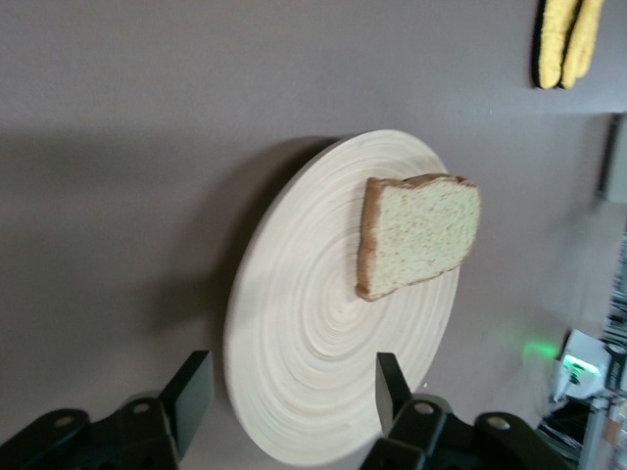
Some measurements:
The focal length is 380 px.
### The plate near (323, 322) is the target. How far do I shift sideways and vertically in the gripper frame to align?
It's 1.7 cm right and 2.9 cm down.

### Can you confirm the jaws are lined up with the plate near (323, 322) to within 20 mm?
No.

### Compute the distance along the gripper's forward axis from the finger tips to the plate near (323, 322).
18.0 cm or so.

